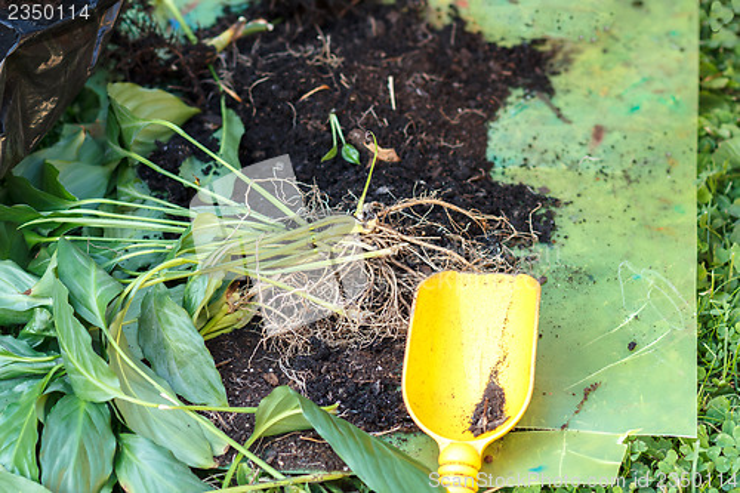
Operator: From where this photo was taken, how far away is the plant root?
Robot: 823 mm.
Operator: Tell me how far into the scene the dark soil clump located at [489, 409] sits, measured from the camera.
Robot: 762 mm.
Operator: How far off is the plant stem located at [231, 169] from the broad green leaf located at [154, 418]?
Robot: 200 mm.
Operator: which is nearer, the broad green leaf located at [154, 418] or the small seedling
Robot: The broad green leaf.
Operator: What distance is the plant stem located at [231, 169] from the camera at?
Robot: 846 mm.
Operator: If I'm looking through this camera, how far away is the yellow plastic scoop?
Robot: 787 mm.
Operator: From this vantage point, how far off is the spot at [495, 307]?
Robot: 794 mm.
